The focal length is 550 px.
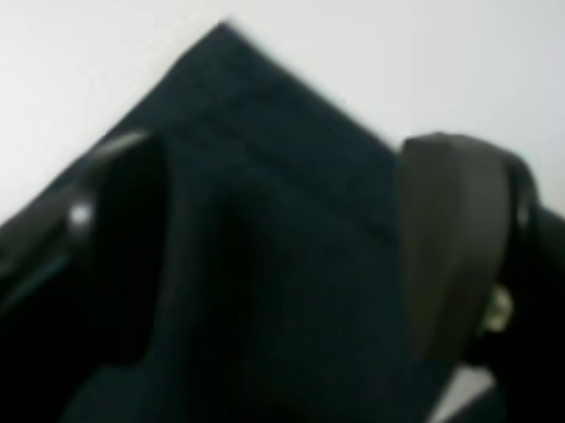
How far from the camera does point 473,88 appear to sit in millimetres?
155

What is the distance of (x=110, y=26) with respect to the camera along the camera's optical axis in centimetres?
14.4

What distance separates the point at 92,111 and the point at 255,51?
4.6 cm

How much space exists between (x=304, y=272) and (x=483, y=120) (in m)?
0.068

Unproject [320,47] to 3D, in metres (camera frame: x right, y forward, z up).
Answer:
(0.011, 0.151, 0.045)

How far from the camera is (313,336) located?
141 mm

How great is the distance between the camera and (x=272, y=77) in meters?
0.149

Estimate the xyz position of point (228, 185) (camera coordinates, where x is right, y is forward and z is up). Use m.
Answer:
(-0.015, 0.149, 0.007)

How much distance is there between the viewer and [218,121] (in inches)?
5.87

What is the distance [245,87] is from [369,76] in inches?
1.37

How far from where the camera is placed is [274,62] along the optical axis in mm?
149

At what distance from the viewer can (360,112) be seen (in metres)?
0.151

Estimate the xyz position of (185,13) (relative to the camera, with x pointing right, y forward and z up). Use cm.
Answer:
(-2.6, 14.7, 5.3)

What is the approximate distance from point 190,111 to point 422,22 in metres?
0.071

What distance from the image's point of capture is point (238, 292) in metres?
0.143

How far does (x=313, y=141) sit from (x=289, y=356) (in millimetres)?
58

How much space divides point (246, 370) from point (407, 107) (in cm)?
8.4

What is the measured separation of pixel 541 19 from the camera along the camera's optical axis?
0.159 meters
